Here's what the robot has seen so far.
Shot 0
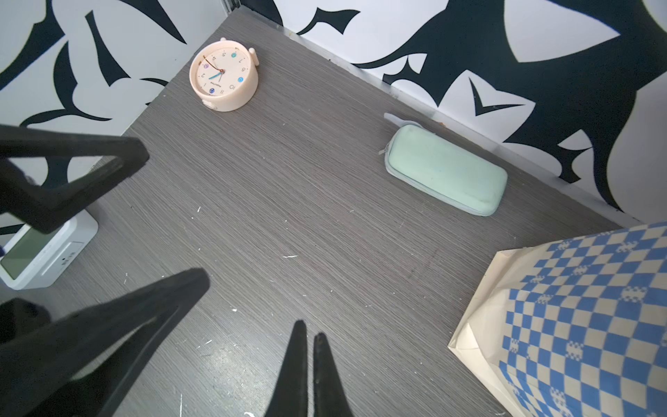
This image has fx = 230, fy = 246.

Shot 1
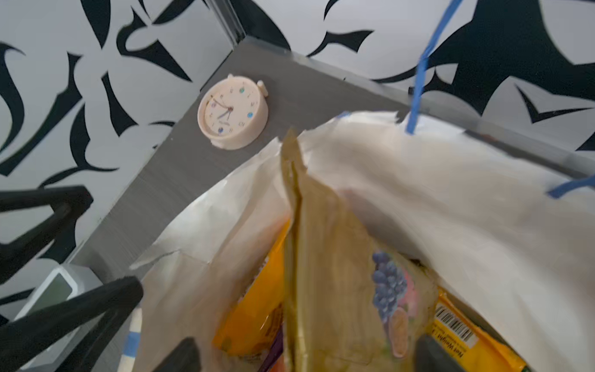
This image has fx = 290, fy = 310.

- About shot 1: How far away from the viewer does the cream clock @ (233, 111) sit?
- roughly 52 cm
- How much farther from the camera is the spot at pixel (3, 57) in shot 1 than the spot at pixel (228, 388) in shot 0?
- 7 cm
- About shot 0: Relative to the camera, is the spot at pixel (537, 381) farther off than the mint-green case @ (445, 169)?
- no
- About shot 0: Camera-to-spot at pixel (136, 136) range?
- roughly 48 cm
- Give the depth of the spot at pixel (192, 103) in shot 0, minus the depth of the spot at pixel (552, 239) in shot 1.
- 32 cm
